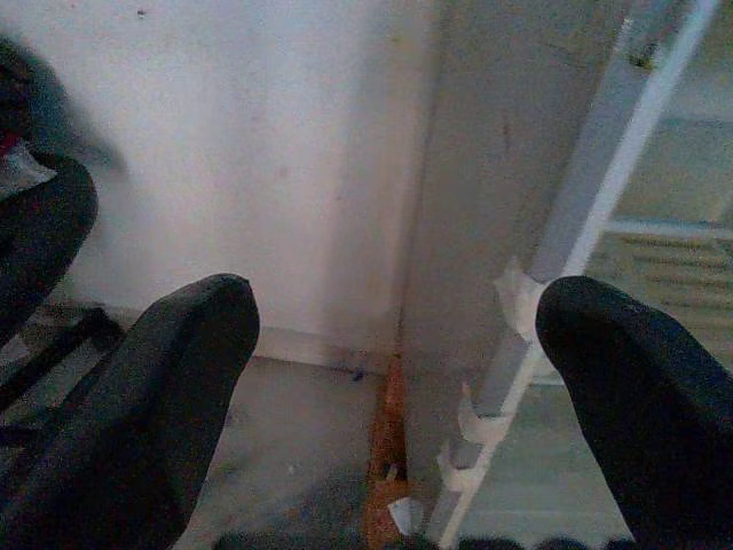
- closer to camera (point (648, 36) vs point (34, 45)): point (648, 36)
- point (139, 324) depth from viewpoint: 75 millimeters
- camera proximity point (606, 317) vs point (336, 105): point (606, 317)
